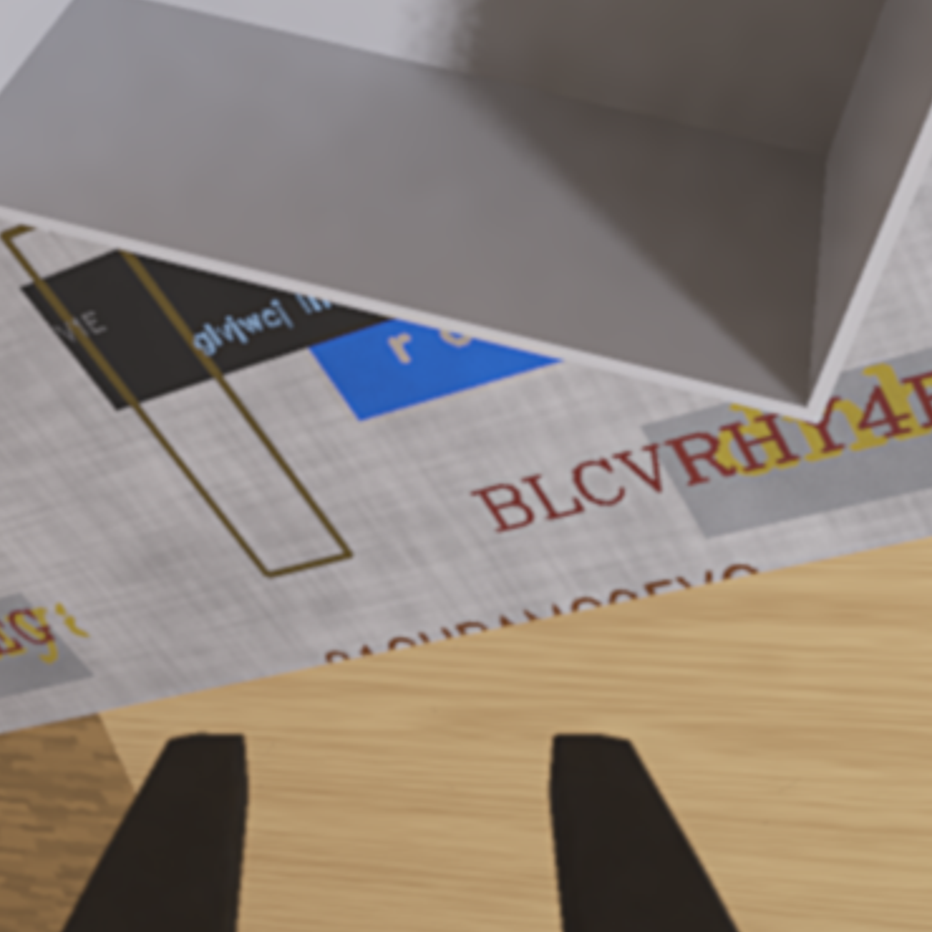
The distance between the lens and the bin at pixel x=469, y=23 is 37.1 cm.
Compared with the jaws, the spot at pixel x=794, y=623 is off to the right.
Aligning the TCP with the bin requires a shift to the right.
